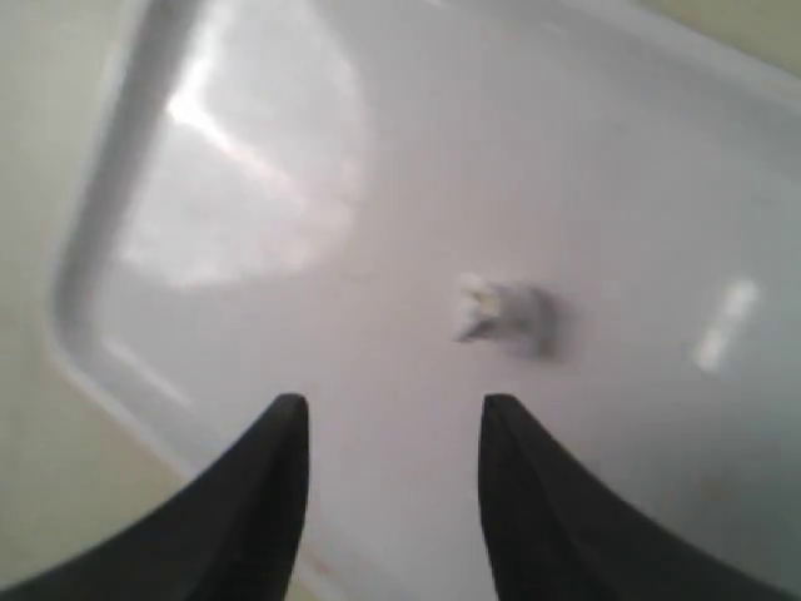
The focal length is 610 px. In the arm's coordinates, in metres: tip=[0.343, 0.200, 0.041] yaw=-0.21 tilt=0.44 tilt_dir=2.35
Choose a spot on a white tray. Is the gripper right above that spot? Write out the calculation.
White tray: at (307, 163)
Going straight down, the gripper lands at: (464, 371)
Error right in the picture ≈ -0.047 m
Error up in the picture ≈ 0.056 m
Picture right, in the arm's axes = (cos(yaw), sin(yaw)) = (cos(-0.21), sin(-0.21)) = (0.978, -0.208)
Picture up, in the arm's axes = (-sin(yaw), cos(yaw)) = (0.208, 0.978)
Move = error right * picture right + error up * picture up = -0.047 * (0.978, -0.208) + 0.056 * (0.208, 0.978) = (-0.034, 0.065) m
Goal = tip + move = (0.343, 0.200) + (-0.034, 0.065) = (0.309, 0.265) m
Distance to move = sqrt((-0.034)^2 + 0.065^2) = 0.073 m
Lined up (within 0.02 m)? 0.073 >= 0.02, so no
